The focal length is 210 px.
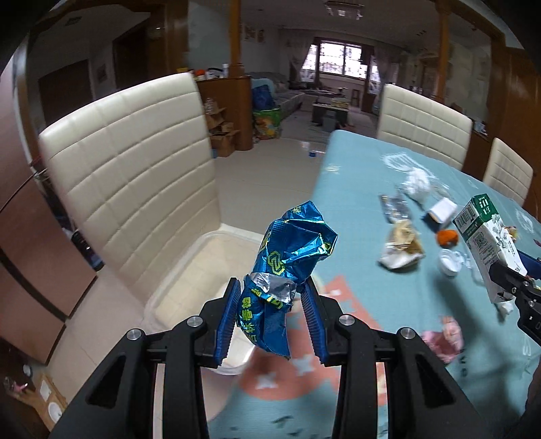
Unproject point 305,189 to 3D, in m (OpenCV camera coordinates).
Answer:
(0.281, -0.333, 1.681)

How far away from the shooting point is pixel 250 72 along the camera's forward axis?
3.20 meters

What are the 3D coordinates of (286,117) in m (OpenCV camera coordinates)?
(0.273, -1.977, 3.280)

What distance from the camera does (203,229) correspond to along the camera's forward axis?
0.61m

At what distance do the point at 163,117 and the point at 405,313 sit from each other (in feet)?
1.74

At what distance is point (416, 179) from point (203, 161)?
1.613 feet

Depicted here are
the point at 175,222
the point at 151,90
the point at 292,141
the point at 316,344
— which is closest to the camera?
the point at 316,344

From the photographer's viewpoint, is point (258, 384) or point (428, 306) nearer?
point (258, 384)

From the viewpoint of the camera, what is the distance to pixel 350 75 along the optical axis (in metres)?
4.08

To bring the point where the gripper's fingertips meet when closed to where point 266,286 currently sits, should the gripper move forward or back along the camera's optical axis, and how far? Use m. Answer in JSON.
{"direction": "back", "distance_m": 0.031}

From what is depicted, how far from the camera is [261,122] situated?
230.6cm

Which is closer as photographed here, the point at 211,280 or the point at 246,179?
the point at 211,280

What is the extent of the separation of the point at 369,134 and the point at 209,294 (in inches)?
138.06

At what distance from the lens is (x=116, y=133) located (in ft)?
0.90

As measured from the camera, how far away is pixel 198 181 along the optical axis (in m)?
0.52

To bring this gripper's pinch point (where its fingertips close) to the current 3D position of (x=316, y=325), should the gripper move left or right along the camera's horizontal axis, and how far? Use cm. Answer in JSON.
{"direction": "right", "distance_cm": 1.9}

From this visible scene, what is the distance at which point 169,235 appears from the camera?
47.5 cm

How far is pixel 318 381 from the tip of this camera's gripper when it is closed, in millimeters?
94

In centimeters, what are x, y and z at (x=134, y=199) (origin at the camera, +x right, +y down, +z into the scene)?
(-27.4, -6.1, 34.9)

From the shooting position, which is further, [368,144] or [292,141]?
[292,141]

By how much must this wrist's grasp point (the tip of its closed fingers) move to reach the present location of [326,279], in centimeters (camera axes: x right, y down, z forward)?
(5.6, 1.7, 7.3)

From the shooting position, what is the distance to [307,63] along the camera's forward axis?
13.713ft

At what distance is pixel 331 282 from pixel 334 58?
6.07 meters

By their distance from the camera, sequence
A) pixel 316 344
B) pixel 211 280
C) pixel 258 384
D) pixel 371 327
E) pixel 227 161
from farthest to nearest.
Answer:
pixel 227 161 → pixel 211 280 → pixel 371 327 → pixel 258 384 → pixel 316 344

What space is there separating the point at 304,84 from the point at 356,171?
5.62 meters

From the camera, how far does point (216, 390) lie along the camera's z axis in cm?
60.3

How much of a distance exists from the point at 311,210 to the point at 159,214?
1.375 ft
